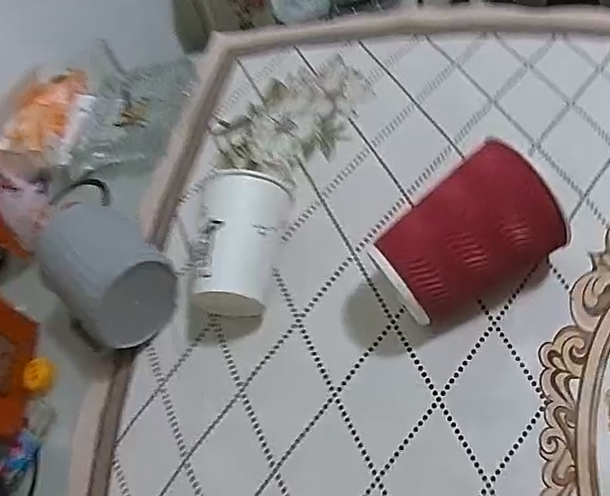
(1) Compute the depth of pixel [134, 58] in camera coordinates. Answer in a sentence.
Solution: The camera is 90.7 centimeters from pixel [134, 58].
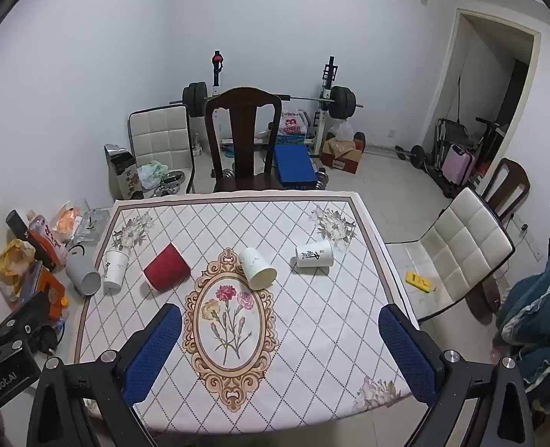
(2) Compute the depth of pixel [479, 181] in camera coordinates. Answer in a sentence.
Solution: The camera is 188.4 centimeters from pixel [479, 181].
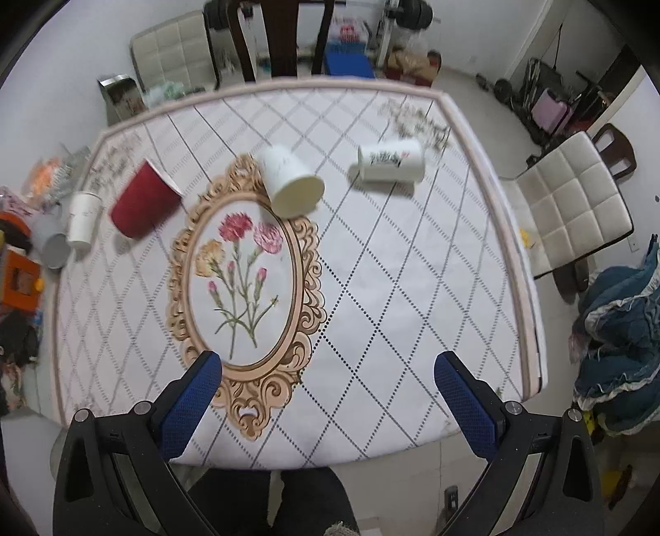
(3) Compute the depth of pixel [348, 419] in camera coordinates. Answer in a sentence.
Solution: The camera is 27.5 centimeters from pixel [348, 419].
